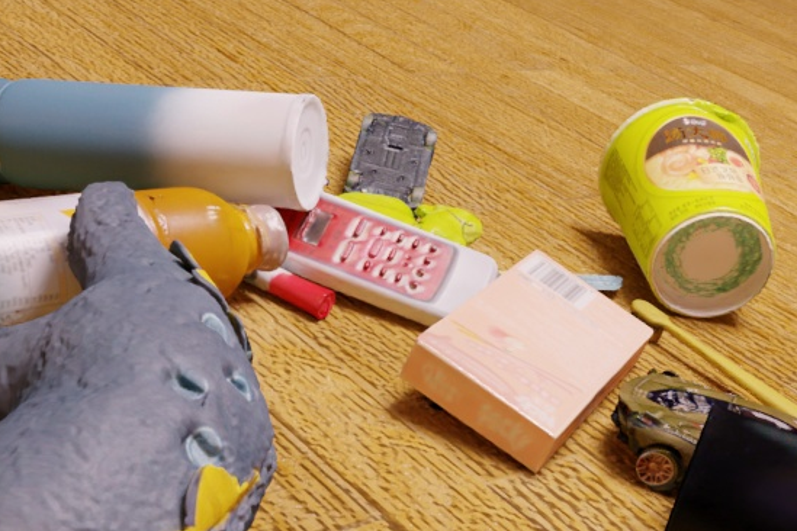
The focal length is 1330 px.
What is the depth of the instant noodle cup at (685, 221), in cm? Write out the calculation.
Edge pixels: (685, 98), (685, 316)
Physical span ~ 14.1 cm
Apparent span = 316 - 98 = 218 px
Depth = focal length * physical span / apparent span = 1330 * 14.1 / 218 = 86.0 cm
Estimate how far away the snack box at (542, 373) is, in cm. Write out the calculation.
Edge pixels: (445, 316), (587, 417)
Physical span ~ 9.2 cm
Apparent span = sqrt((587 - 445)**2 + (417 - 316)**2) = 174 px
Depth = focal length * physical span / apparent span = 1330 * 9.2 / 174 = 70.3 cm
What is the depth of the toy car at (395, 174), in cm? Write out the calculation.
Edge pixels: (404, 116), (377, 211)
Physical span ~ 6.6 cm
Apparent span = sqrt((404 - 377)**2 + (211 - 116)**2) = 99 px
Depth = focal length * physical span / apparent span = 1330 * 6.6 / 99 = 88.7 cm
